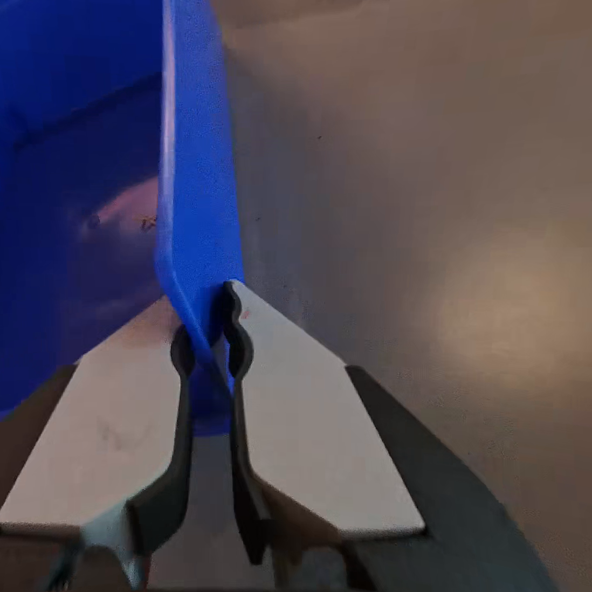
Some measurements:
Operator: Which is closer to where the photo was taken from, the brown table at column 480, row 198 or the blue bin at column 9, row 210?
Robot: The brown table.
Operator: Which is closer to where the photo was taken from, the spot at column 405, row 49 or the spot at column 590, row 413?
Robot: The spot at column 590, row 413.
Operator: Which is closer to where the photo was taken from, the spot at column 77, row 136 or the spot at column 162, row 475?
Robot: The spot at column 162, row 475.
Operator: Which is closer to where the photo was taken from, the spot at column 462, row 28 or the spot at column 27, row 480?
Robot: The spot at column 27, row 480.
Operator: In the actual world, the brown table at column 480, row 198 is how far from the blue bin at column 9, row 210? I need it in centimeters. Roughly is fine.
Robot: 29 cm.
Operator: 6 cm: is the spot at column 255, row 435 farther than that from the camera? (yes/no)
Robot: Yes.
